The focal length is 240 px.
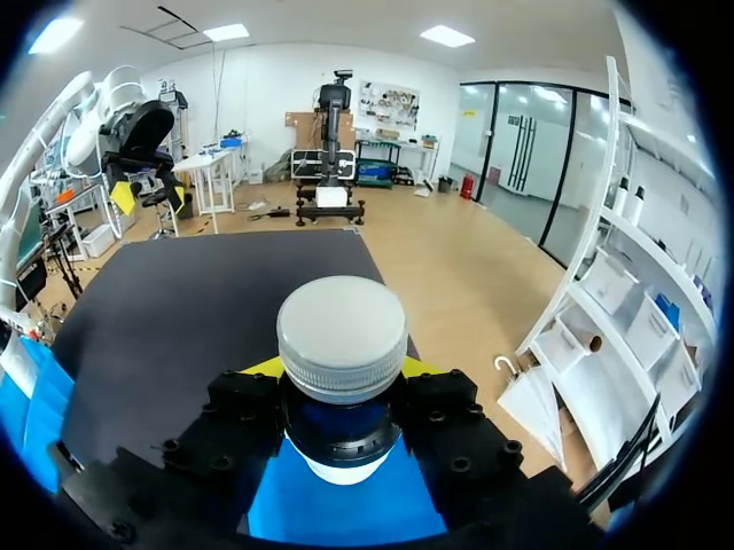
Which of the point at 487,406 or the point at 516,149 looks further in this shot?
the point at 516,149

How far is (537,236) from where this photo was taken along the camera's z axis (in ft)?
8.421

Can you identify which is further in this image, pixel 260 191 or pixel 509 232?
pixel 260 191

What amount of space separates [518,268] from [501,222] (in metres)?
1.269

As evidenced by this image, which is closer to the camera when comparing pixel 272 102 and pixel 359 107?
pixel 272 102

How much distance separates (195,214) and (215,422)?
3009 millimetres

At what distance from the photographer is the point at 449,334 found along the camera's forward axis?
1.348 m

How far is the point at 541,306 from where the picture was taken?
156.2 centimetres

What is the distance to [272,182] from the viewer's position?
3.448 m

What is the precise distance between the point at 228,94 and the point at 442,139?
3.880m

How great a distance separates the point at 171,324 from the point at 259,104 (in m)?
4.013

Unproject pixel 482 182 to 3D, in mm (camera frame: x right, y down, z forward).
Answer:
(2150, -1444, 3490)

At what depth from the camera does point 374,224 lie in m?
2.472

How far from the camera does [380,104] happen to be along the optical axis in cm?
343.4

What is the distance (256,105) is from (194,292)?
3944 mm

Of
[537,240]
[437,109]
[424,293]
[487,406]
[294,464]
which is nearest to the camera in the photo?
[294,464]

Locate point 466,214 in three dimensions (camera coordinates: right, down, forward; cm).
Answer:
(154.1, -74.1, 303.6)

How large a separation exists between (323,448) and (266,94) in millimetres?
4258

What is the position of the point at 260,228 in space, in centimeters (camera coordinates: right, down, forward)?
(-89.6, -38.6, 219.9)

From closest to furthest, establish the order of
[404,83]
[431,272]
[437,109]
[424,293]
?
[424,293] < [431,272] < [404,83] < [437,109]

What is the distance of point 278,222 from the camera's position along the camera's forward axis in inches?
91.26

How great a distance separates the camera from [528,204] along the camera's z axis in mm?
2671

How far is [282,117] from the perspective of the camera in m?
3.223
